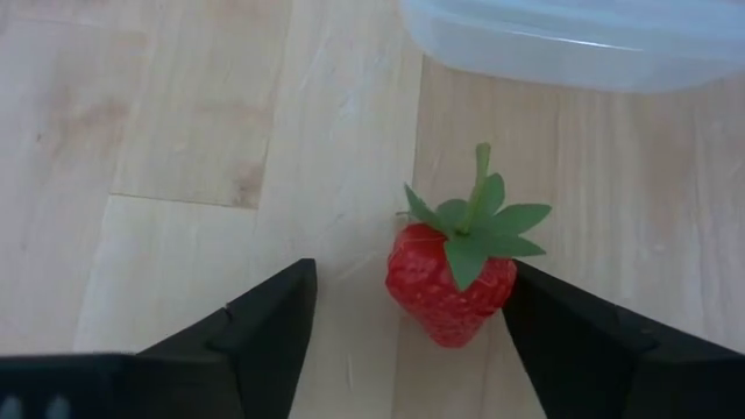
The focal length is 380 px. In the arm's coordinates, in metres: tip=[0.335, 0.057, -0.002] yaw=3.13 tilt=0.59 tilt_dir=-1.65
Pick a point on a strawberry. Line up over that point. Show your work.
Strawberry: pixel (455, 274)
Spot straight below the gripper: (410, 279)
Gap right in the picture ≈ 0.006 m
Gap up in the picture ≈ -0.001 m
Picture right, in the arm's axes = (cos(yaw), sin(yaw)) = (cos(3.13), sin(3.13)) = (-1.000, 0.012)
Picture up, in the arm's axes = (-sin(yaw), cos(yaw)) = (-0.012, -1.000)
Move = gap right × picture right + gap up × picture up = 0.006 × (-1.000, 0.012) + (-0.001) × (-0.012, -1.000) = (-0.006, 0.001) m
Goal = tip + move = (0.335, 0.057) + (-0.006, 0.001) = (0.329, 0.058) m
Distance to move = √((-0.006)² + 0.001²) = 0.006 m
Lined up to begin with (within 0.02 m)? 0.006 < 0.02, so yes
